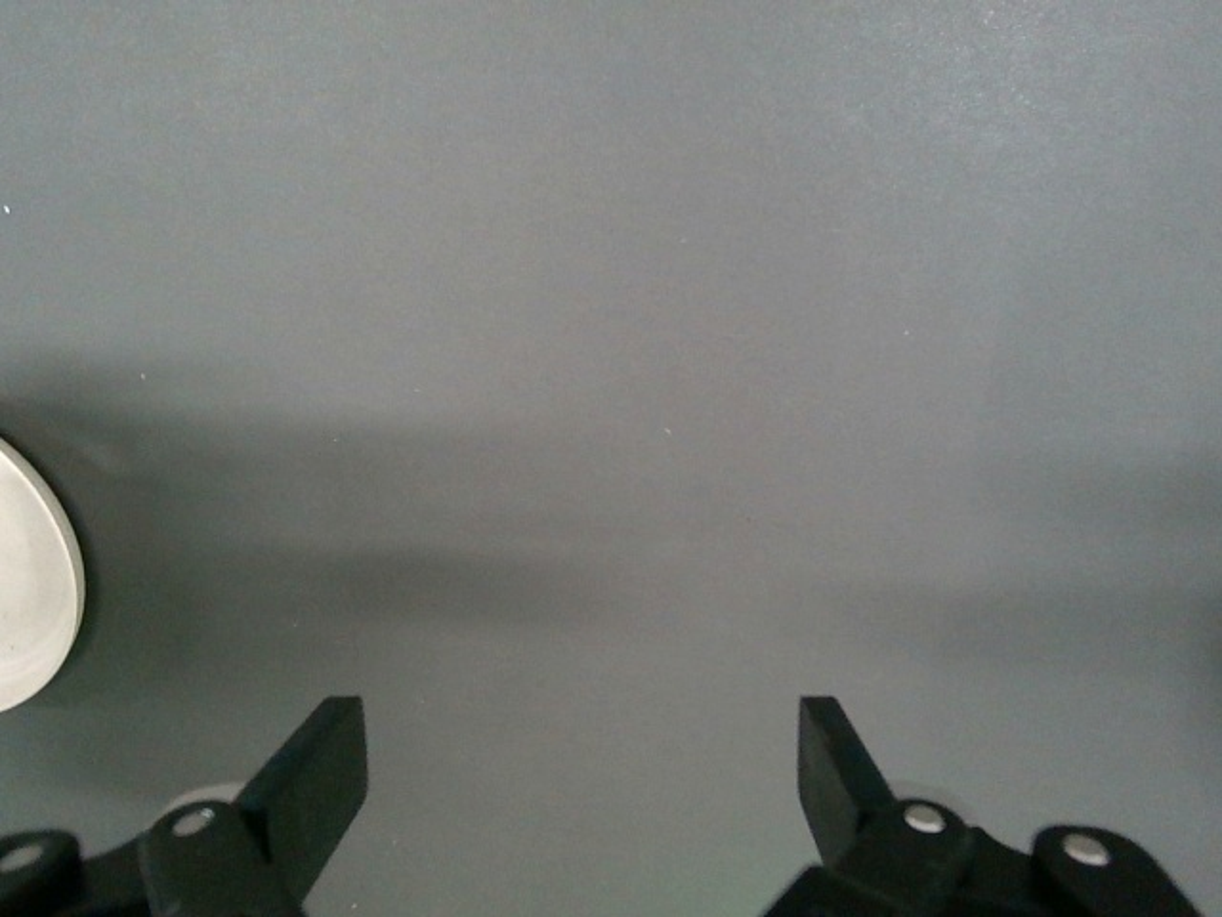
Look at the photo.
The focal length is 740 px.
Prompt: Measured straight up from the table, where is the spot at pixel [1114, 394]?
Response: 0.000 metres

